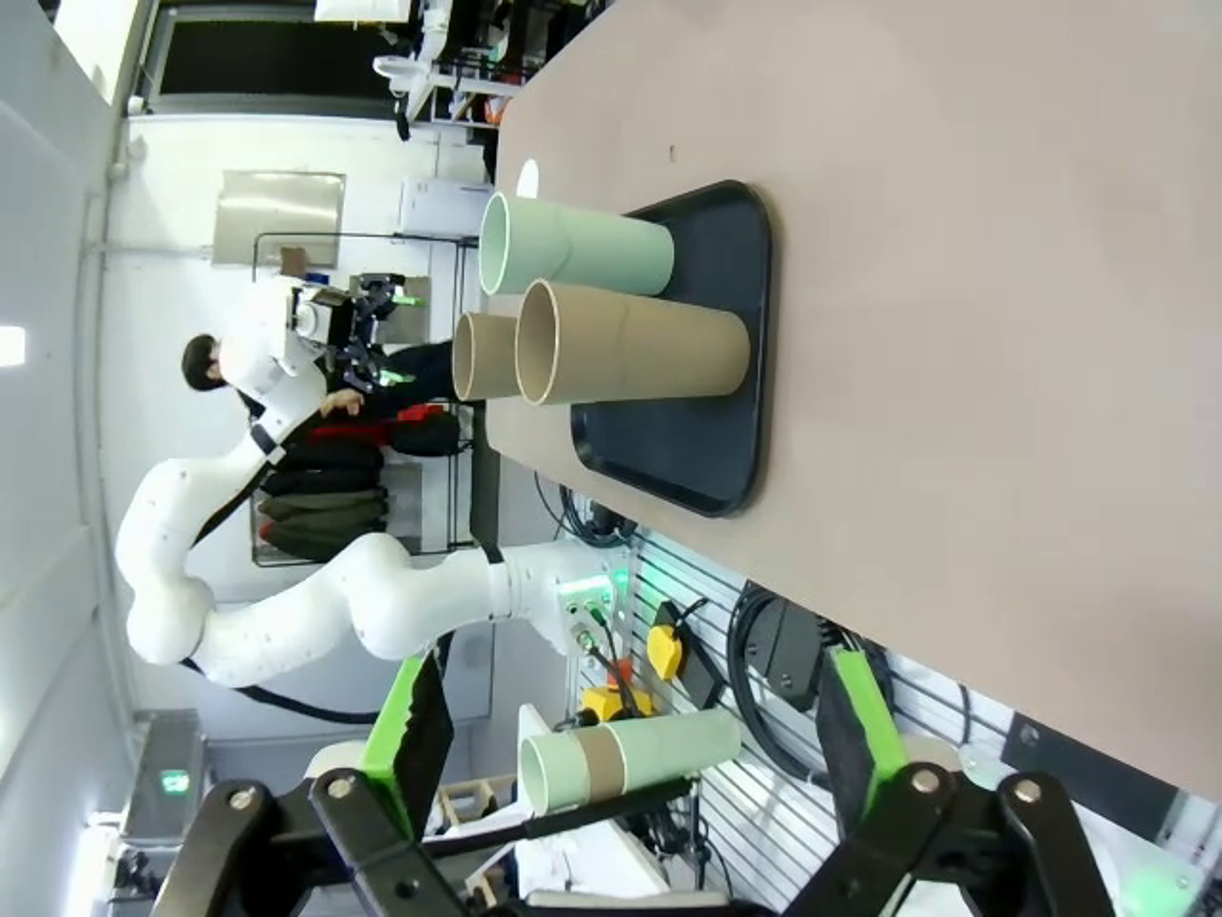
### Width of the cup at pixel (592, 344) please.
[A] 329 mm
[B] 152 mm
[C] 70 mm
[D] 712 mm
[C] 70 mm

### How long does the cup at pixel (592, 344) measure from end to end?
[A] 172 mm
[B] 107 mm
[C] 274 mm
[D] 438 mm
[A] 172 mm

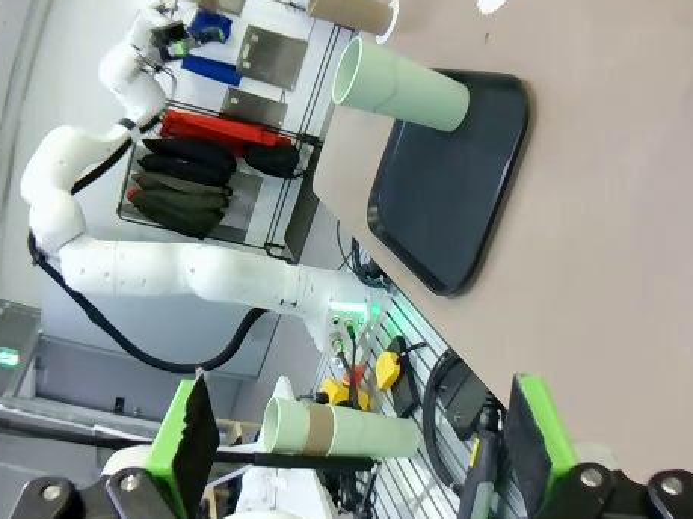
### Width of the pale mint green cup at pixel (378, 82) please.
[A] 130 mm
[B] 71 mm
[B] 71 mm

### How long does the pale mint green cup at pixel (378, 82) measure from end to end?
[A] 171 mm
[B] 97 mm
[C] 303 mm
[A] 171 mm

